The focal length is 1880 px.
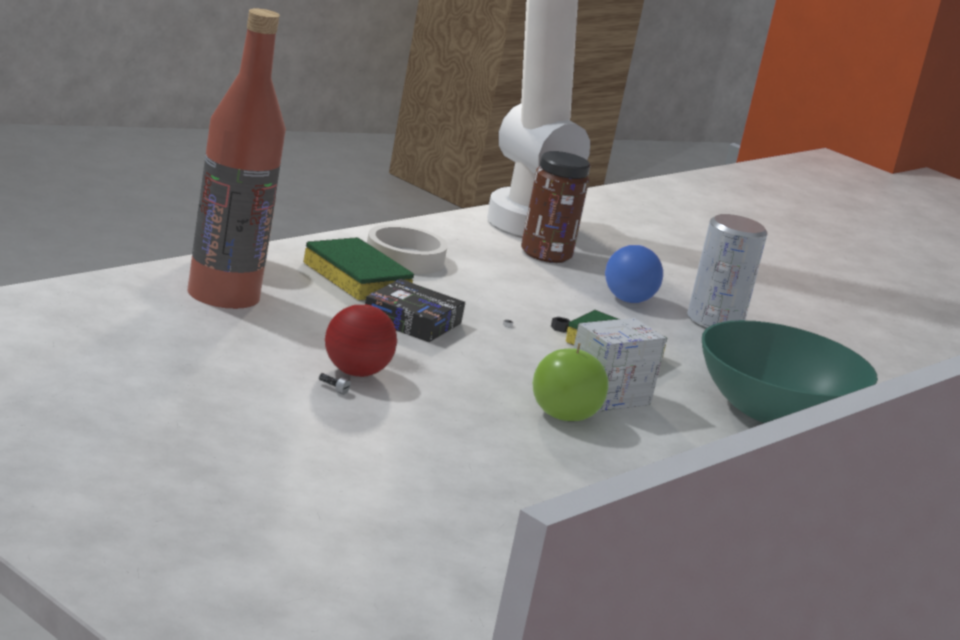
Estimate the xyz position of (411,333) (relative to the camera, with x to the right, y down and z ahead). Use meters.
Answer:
(-0.071, 0.014, 1.945)

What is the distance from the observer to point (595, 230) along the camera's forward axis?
238.3 centimetres

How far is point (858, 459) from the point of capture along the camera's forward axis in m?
1.273

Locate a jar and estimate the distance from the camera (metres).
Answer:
(556, 207), 2.205 metres

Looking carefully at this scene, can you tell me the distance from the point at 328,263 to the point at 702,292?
0.422 metres

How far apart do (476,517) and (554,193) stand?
0.683m

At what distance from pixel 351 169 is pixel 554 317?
3.029 meters

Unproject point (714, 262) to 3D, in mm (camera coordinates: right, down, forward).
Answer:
(261, -64, 2098)

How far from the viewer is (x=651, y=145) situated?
5.794 m

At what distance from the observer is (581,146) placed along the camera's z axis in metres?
2.287

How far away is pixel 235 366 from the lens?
70.76 inches

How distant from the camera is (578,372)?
1786 mm

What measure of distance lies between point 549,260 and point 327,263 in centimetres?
31.0

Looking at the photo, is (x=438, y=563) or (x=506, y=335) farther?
(x=506, y=335)

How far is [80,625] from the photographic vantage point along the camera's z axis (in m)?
1.344

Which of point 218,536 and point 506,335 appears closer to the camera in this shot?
point 218,536

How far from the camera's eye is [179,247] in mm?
4253

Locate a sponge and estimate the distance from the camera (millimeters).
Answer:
(354, 265), 2034 millimeters
